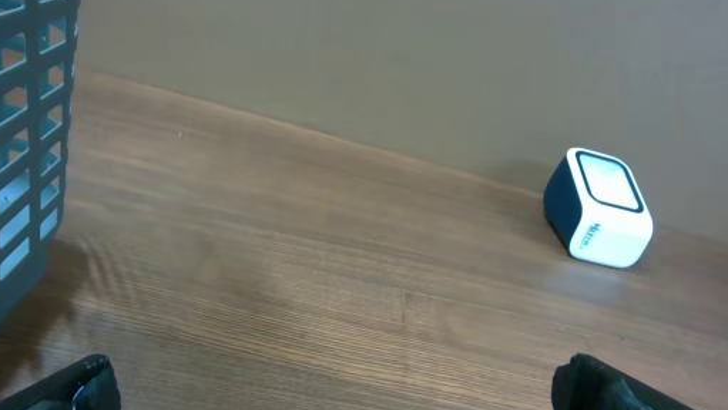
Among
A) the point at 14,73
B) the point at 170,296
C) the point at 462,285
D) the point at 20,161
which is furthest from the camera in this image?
the point at 462,285

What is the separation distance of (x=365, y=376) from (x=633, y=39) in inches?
19.70

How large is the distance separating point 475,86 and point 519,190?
6.13 inches

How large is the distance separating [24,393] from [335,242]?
1.148 feet

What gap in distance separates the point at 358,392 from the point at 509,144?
1.417ft

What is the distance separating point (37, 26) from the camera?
0.20 m

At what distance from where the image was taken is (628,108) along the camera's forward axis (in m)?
0.59

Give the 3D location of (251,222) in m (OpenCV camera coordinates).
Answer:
(-0.101, 0.016, 0.409)

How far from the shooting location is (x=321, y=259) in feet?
1.29

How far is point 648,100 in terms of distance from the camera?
0.59 metres

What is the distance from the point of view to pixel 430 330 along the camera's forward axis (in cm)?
36.0

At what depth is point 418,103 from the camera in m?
0.60

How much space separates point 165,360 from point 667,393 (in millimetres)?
385

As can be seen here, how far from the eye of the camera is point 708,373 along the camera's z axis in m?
0.41

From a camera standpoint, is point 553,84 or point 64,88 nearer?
point 64,88

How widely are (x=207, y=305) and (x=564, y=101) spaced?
1.624 feet

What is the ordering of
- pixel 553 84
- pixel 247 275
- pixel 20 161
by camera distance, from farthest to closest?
1. pixel 553 84
2. pixel 247 275
3. pixel 20 161

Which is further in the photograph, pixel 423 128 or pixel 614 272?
pixel 423 128

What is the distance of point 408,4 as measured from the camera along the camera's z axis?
1.759ft

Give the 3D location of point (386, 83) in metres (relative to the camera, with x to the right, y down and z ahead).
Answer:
(0.028, -0.152, 0.584)

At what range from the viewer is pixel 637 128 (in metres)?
0.61

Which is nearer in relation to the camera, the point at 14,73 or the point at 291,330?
the point at 14,73

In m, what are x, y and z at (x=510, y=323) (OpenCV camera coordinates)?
(0.124, 0.101, 0.395)
